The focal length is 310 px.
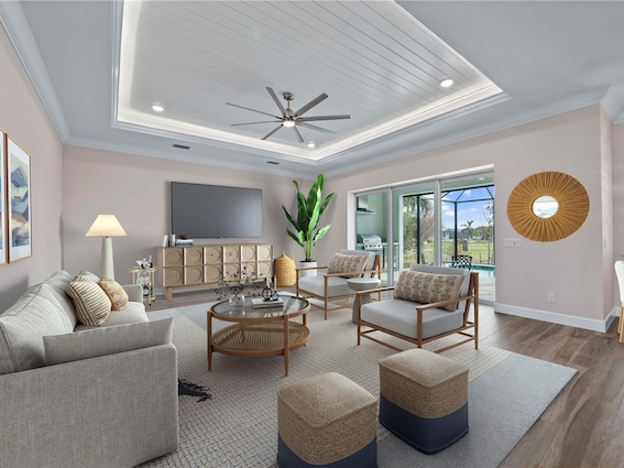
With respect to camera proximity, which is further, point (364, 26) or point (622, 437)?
point (364, 26)

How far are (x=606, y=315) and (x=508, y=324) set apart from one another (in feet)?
3.46

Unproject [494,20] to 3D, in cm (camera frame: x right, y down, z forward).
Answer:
(140, -163, 227)

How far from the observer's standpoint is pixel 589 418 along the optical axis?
1771 mm

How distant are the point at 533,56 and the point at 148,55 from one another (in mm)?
3629

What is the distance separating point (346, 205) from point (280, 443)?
5.53 metres

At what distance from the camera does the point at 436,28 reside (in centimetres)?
238

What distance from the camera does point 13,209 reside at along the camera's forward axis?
2.41 metres

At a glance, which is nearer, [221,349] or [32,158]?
[221,349]

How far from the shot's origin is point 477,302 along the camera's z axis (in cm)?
279

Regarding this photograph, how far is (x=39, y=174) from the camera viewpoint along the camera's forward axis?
3311 mm

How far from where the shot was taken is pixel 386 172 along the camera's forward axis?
575cm

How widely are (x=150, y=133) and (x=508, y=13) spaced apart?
4.59 m

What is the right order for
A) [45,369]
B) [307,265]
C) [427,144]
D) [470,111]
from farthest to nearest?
[307,265]
[427,144]
[470,111]
[45,369]

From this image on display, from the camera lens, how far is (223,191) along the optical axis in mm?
6250

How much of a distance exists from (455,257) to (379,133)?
7.91ft

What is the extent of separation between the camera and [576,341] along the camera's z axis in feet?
9.74

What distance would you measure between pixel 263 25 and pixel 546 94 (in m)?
3.15

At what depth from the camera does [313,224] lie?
257 inches

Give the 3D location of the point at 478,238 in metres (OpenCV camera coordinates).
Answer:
(2.64, 0.07, 4.71)

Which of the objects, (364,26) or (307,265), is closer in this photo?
(364,26)

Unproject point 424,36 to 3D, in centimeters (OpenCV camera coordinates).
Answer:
(100, -174, 266)

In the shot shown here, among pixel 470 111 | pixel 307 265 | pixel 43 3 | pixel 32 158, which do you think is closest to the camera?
pixel 43 3
